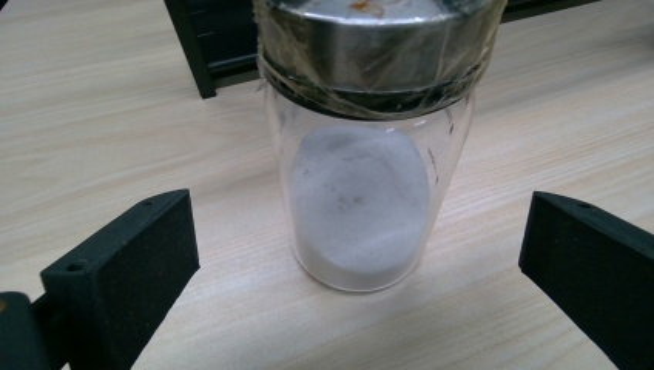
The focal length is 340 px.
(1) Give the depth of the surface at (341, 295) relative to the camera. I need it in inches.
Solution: 6.0
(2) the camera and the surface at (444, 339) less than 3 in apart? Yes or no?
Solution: no
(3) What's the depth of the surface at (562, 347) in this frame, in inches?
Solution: 5.3
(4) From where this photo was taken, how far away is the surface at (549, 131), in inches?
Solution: 9.0
